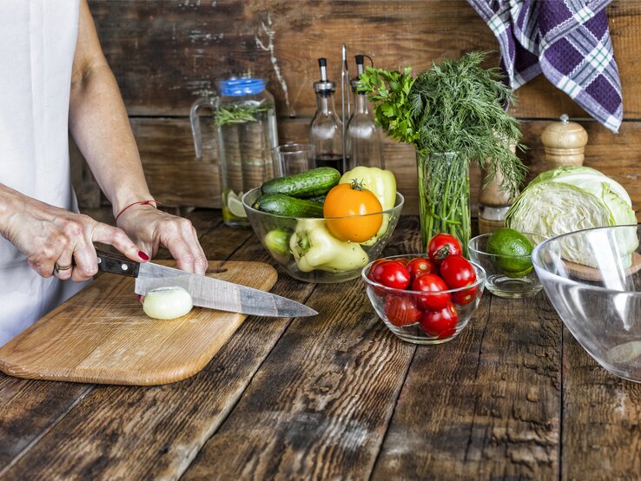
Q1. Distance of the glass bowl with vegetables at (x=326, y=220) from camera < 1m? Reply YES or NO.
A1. NO

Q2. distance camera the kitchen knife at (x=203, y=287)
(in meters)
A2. 1.329m

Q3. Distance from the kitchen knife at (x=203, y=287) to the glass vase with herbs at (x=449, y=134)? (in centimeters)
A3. 35.3cm

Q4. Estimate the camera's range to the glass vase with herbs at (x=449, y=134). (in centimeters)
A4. 136.6cm

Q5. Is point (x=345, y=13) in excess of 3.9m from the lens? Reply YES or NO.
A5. NO

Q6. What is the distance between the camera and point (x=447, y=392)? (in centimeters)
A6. 116.3cm

